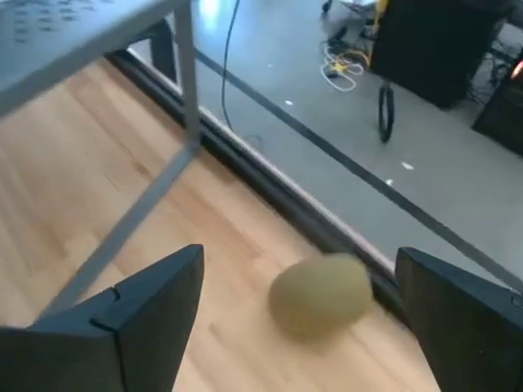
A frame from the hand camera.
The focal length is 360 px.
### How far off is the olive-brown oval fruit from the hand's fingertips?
The straight-line distance between the gripper tips and the olive-brown oval fruit is 12.8cm.

